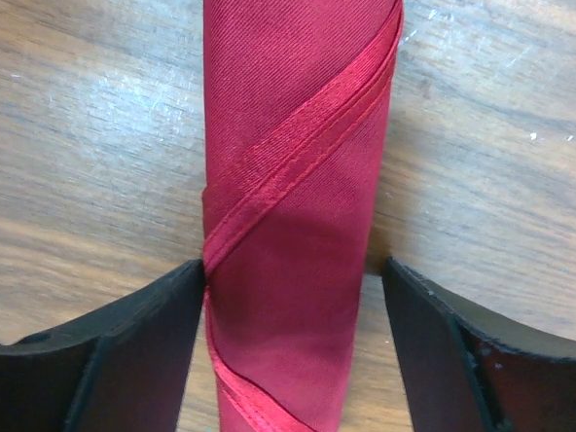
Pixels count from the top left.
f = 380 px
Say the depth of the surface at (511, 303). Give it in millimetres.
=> Approx. 156mm
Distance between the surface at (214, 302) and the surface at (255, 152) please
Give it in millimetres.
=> Approx. 57mm
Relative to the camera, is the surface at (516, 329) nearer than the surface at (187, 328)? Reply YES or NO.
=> YES
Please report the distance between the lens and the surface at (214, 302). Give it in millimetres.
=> Approx. 134mm
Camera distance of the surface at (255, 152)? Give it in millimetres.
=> Approx. 109mm
